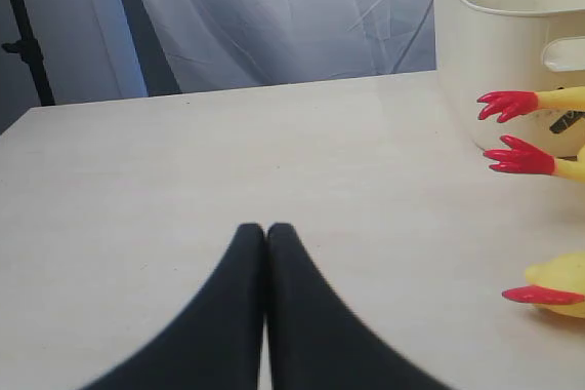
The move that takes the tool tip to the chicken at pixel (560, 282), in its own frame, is 17 centimetres right, 12 centimetres down and 15 centimetres forward.
